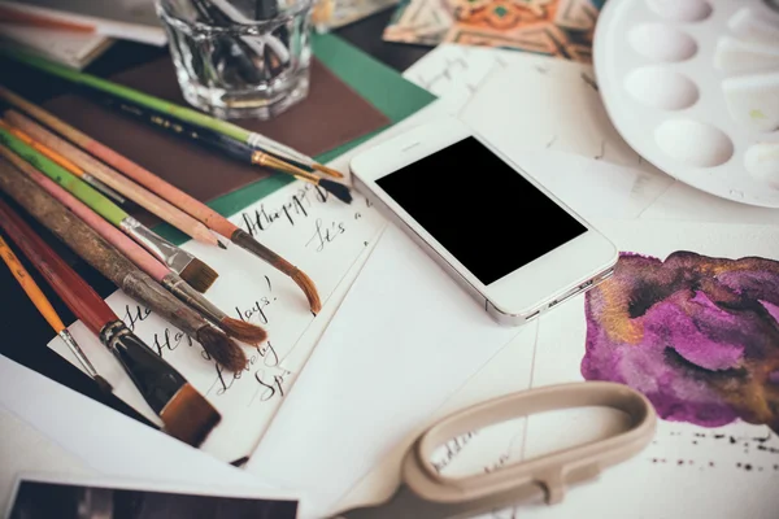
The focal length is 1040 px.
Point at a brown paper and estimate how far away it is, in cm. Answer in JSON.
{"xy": [205, 164], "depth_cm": 46.4}
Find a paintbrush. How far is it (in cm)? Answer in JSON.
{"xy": [147, 261], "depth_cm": 41.2}
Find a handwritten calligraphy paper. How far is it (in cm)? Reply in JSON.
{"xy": [255, 302], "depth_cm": 41.5}
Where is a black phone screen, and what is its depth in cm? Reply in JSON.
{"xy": [481, 209], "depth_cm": 42.3}
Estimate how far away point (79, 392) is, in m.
0.392
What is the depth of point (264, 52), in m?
0.467
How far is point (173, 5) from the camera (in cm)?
47.3
